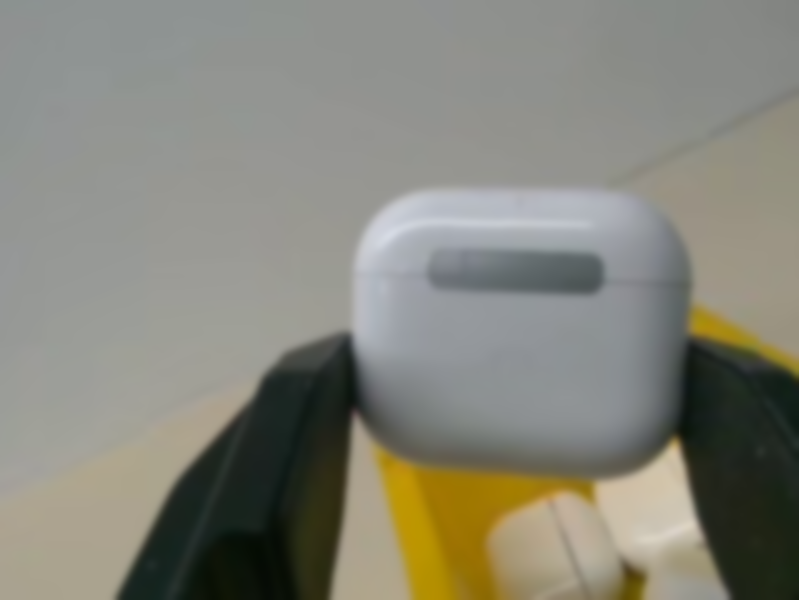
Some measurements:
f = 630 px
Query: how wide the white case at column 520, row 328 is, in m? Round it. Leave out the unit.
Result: 0.05
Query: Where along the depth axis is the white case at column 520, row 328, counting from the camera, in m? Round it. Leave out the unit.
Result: 0.09
